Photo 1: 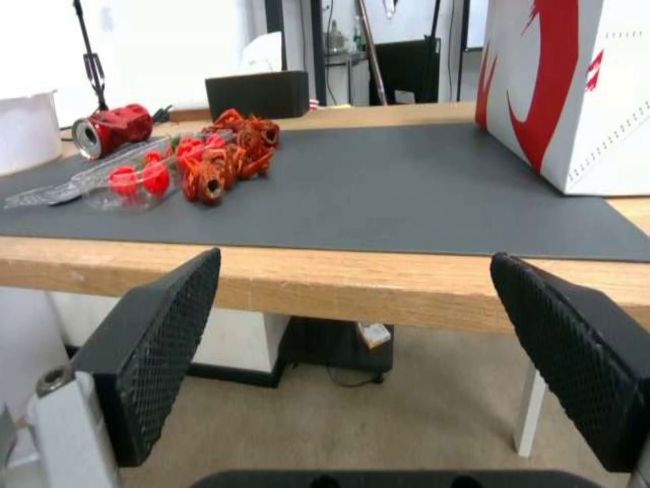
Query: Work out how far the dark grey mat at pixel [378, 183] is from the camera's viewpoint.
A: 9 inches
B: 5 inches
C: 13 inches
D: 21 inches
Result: C
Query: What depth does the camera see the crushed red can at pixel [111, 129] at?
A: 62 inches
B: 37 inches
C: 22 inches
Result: C
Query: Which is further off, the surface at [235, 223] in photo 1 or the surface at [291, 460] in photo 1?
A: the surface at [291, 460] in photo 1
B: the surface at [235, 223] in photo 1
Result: A
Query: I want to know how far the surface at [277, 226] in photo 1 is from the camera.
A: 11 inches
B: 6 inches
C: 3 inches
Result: A
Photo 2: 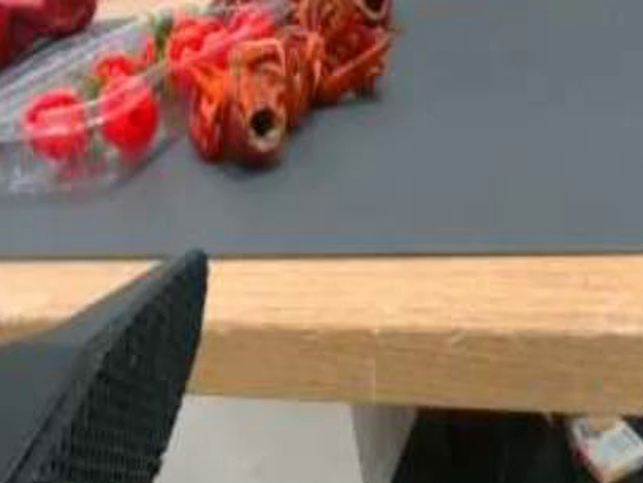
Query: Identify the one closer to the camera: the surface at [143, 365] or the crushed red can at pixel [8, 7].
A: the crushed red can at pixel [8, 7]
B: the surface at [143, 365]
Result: B
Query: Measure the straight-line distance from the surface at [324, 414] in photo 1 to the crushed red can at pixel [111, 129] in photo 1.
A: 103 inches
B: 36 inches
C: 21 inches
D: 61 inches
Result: B
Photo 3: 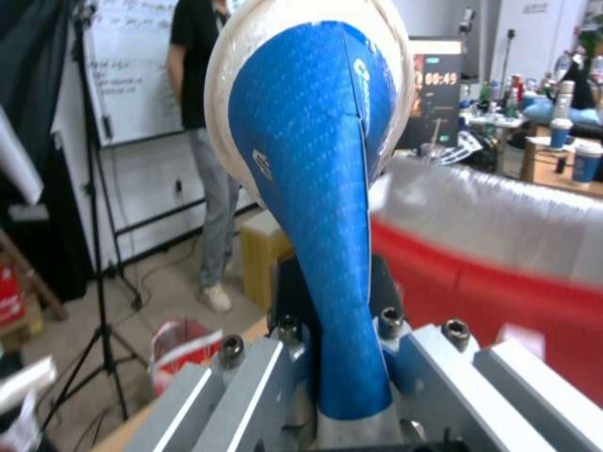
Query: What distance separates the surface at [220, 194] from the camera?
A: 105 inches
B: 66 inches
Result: B
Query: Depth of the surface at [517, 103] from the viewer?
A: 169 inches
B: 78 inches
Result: B
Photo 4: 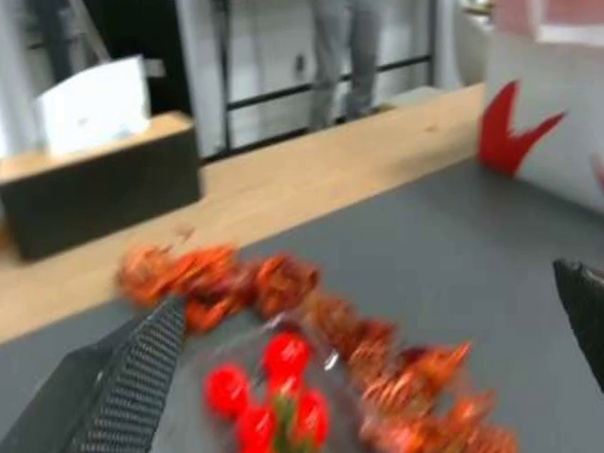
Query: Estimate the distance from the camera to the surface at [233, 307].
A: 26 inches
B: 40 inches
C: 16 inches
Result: C
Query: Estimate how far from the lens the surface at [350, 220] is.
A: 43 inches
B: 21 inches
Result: B
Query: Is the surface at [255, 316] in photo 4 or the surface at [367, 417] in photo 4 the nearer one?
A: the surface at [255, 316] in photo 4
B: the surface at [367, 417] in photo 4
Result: B
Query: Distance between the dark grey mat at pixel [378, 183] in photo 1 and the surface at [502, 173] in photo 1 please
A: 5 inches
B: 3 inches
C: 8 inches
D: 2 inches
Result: A
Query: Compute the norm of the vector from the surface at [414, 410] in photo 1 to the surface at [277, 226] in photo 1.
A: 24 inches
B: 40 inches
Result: B
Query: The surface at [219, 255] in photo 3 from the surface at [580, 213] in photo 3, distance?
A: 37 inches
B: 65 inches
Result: B
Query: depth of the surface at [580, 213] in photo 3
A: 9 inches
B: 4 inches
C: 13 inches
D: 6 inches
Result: C
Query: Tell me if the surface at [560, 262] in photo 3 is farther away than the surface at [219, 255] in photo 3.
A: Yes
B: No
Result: B
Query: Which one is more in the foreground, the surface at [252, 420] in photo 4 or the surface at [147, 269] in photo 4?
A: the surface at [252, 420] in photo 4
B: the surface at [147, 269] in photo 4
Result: A
